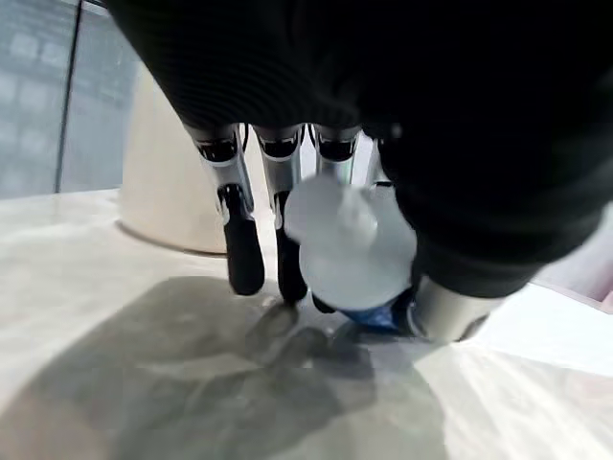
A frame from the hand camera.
From the viewpoint of this photo, pixel <436, 442> is 111 millimetres away.
From the look of it, pixel <389, 261> is 101 millimetres from the camera.
Taking depth into account, pixel <22, 438> and pixel <389, 261> are 114 millimetres apart.
Of the two, pixel <349, 199> and pixel <306, 320>, the one nearest the camera is pixel <349, 199>.
From pixel <125, 386> to pixel <349, 199> it is 99 millimetres.
Of the pair pixel <460, 371> and pixel <125, 386>, the one farther out is pixel <460, 371>.
